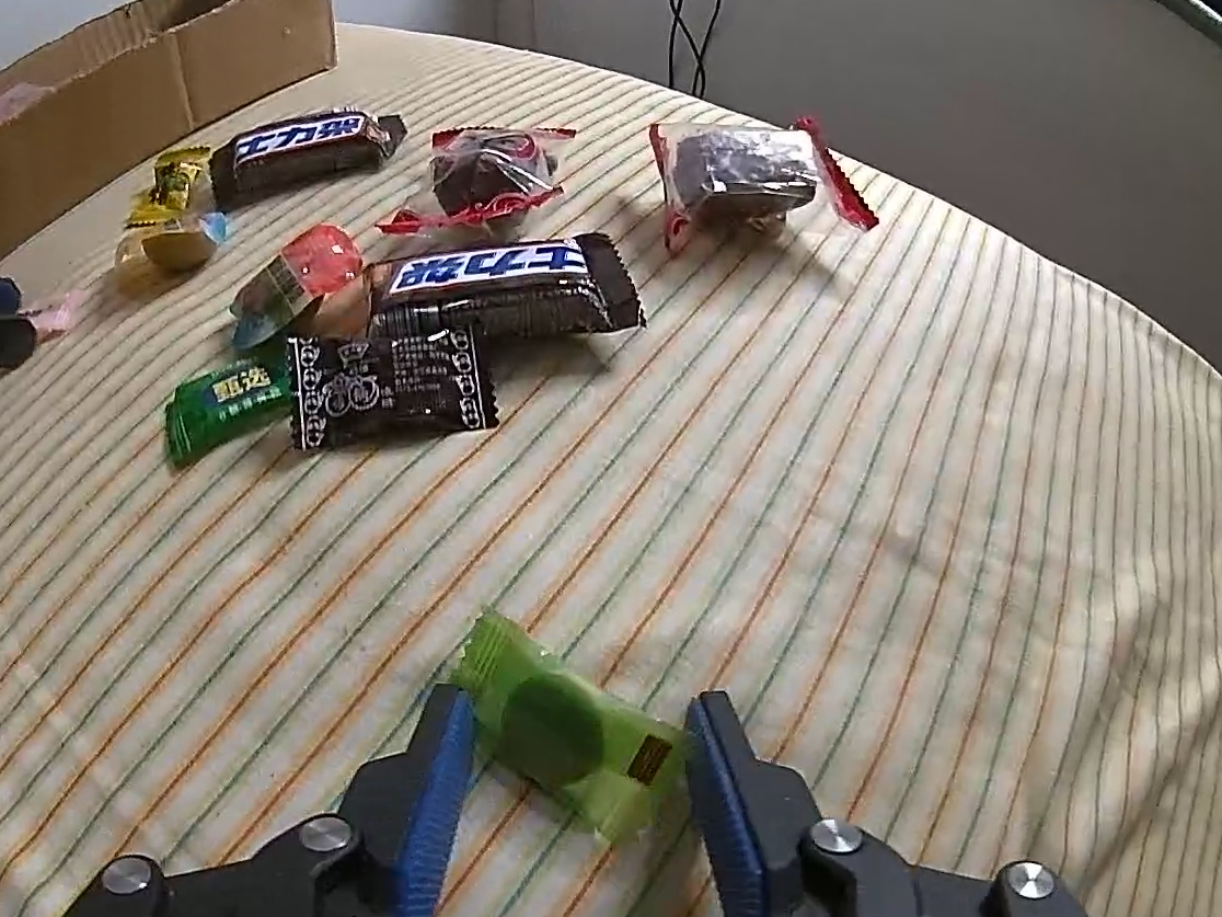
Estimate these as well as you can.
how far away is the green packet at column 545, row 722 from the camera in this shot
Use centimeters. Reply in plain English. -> The camera is separated from the green packet at column 545, row 722 by 11.7 centimeters.
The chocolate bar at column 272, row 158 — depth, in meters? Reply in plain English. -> The distance between the lens and the chocolate bar at column 272, row 158 is 0.213 meters.
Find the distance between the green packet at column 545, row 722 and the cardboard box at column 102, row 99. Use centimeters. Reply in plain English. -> Measured in 3D, the distance from the green packet at column 545, row 722 to the cardboard box at column 102, row 99 is 32.0 centimeters.
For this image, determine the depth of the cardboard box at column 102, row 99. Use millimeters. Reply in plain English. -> In this image, the depth of the cardboard box at column 102, row 99 is roughly 199 millimeters.
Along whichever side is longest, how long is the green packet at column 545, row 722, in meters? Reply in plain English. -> The object referred to as the green packet at column 545, row 722 is roughly 0.045 meters long.
